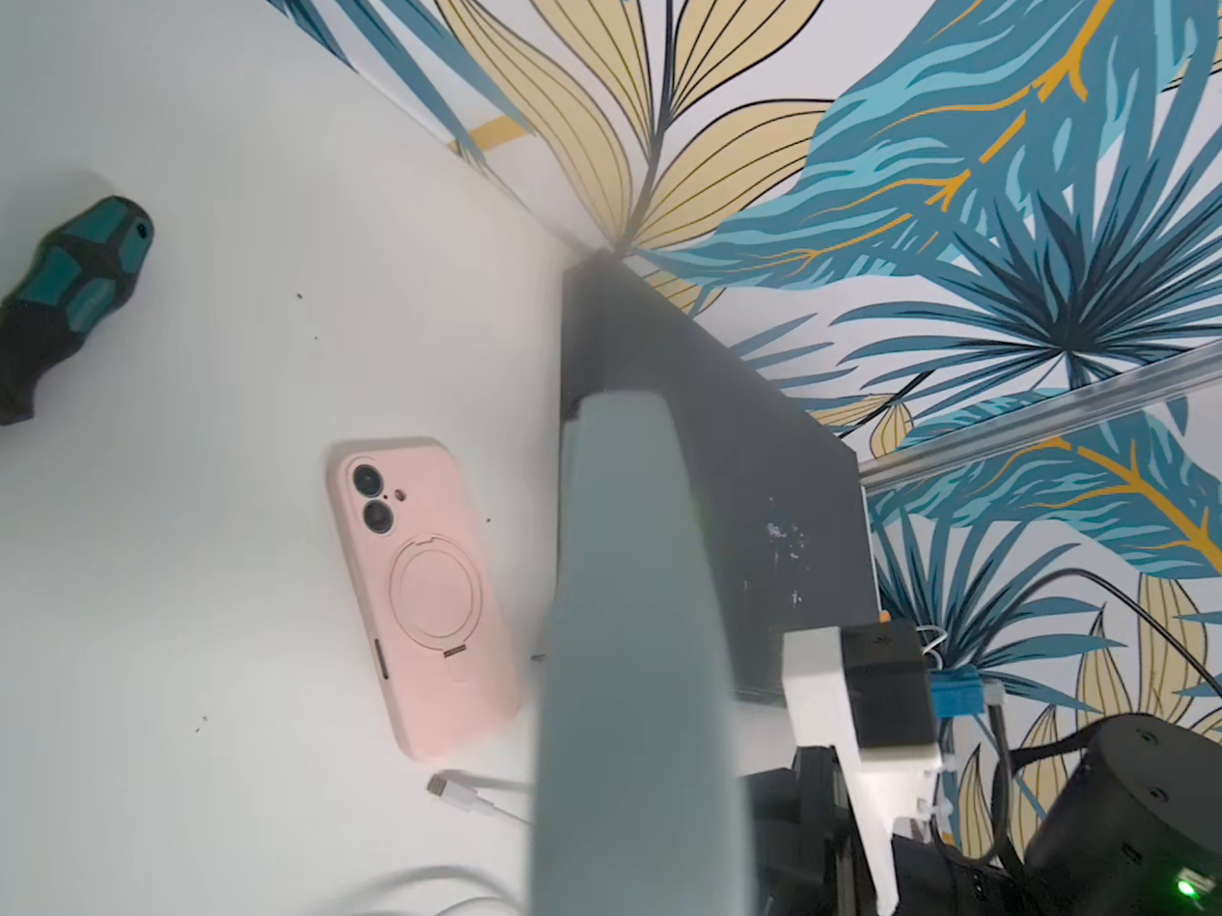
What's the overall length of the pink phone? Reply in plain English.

Measured along its longest side, the pink phone is about 15.1 cm.

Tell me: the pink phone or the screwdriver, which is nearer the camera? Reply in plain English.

Of the pink phone and the screwdriver, the one in front from the camera's view is the screwdriver.

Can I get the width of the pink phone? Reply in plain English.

The span of the pink phone from edge to edge is 7.3 cm.

